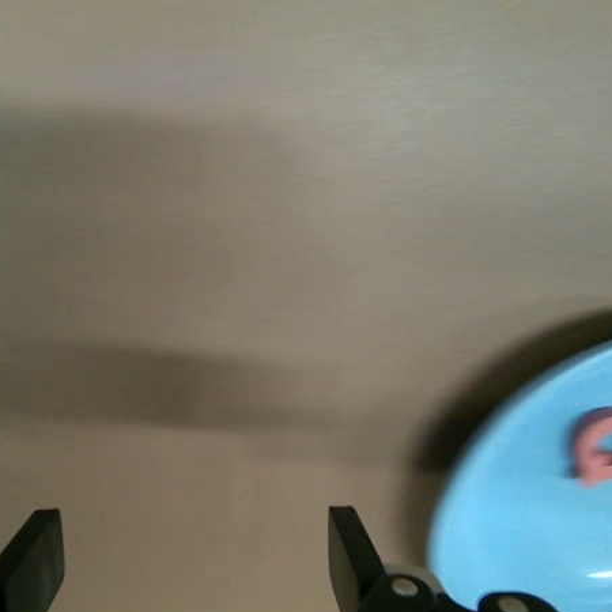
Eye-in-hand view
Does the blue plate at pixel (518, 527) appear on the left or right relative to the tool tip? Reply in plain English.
Hmm, right.

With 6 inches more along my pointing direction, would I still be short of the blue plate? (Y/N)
N

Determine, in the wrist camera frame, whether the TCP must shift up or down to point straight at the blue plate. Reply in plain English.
Down, in the camera frame.

